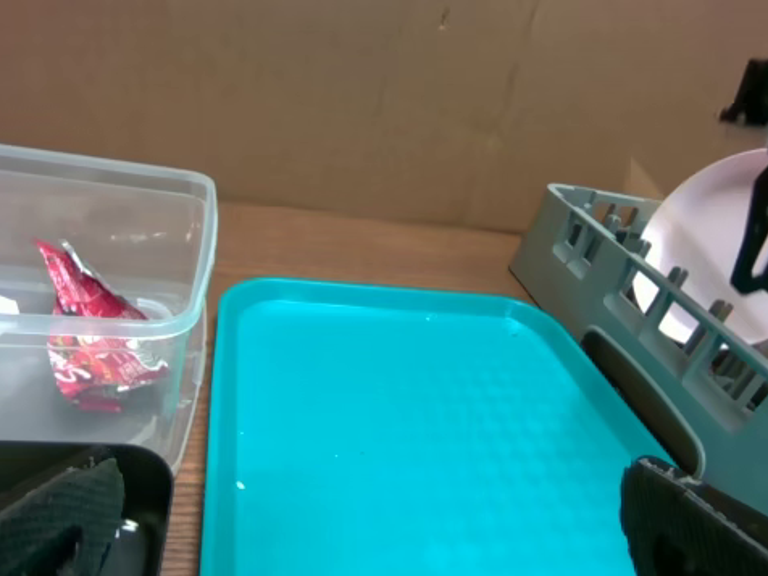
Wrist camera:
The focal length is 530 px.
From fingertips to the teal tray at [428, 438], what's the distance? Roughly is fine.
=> Close to 256 millimetres.
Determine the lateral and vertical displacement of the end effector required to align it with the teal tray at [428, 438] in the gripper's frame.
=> Move the gripper 35 millimetres right and 163 millimetres down.
